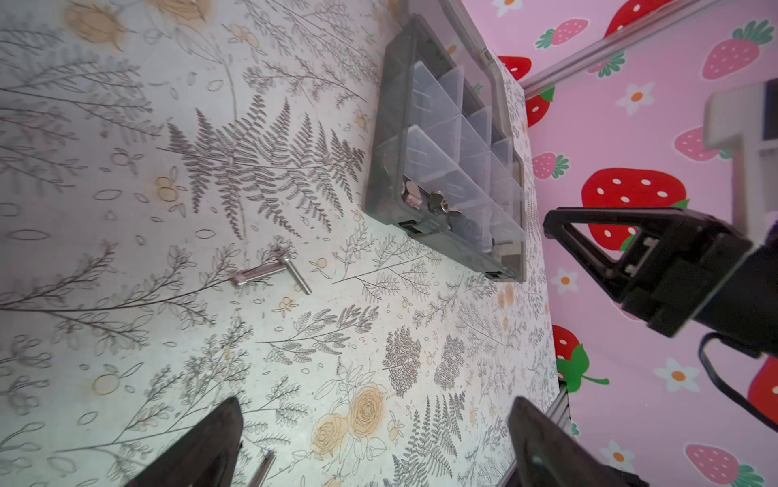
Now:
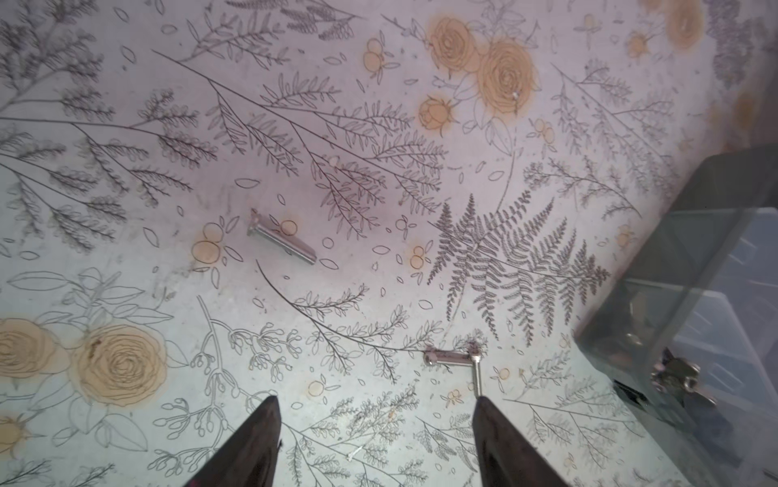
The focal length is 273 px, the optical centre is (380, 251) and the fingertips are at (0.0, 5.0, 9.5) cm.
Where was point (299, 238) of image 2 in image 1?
out of view
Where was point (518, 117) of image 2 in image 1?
[208, 23]
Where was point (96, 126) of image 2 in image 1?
out of view
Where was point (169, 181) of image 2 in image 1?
out of view
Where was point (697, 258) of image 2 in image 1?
[399, 111]
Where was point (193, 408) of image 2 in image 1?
out of view
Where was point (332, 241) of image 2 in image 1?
[16, 205]
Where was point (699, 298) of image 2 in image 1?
[407, 136]
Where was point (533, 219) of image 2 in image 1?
[276, 120]
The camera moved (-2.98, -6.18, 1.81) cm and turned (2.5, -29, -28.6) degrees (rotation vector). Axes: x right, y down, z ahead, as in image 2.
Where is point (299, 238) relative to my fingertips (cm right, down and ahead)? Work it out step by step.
Same point in image 1: out of view, so can't triangulate
Depth ≈ 15.1 cm
Right of the camera = (x - centre x) · depth / focal length = (299 - 380) · 15.1 / 273 = -4.5 cm
Down from the camera = (y - centre y) · depth / focal length = (238 - 251) · 15.1 / 273 = -0.7 cm
From the fingertips = (right, down, depth) - fingertips = (-4.5, -0.7, 15.1) - (0.0, 5.0, 9.5) = (-4.5, -5.7, 5.6) cm
Between the fingers? no
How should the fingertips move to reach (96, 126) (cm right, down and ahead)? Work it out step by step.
Same point in image 1: out of view, so can't triangulate
Depth ≈ 12.3 cm
Right of the camera ≈ -12.8 cm
Down from the camera ≈ -5.4 cm
From the fingertips = (right, down, depth) - fingertips = (-12.8, -5.4, 12.3) - (0.0, 5.0, 9.5) = (-12.8, -10.4, 2.8) cm
Between the fingers? no
